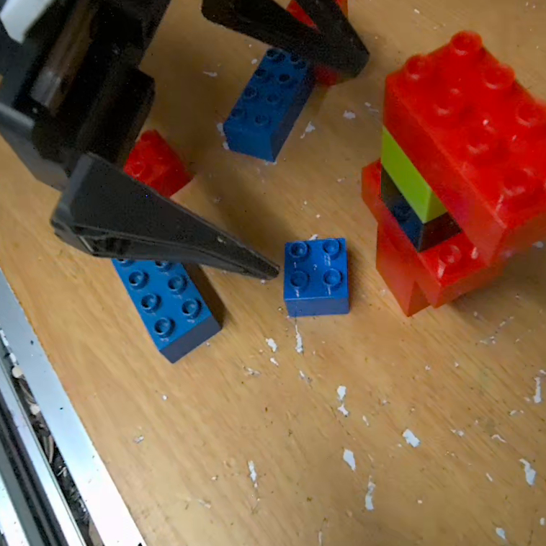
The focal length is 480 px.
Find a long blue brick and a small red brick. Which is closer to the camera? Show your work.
Long blue brick: pixel (169, 305), depth ≈ 24.7 cm
Small red brick: pixel (157, 160), depth ≈ 28.3 cm
Compare the depths: 24.7 < 28.3
Closer: long blue brick
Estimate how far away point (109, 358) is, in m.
0.264
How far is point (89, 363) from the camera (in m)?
0.265
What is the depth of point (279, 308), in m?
0.257
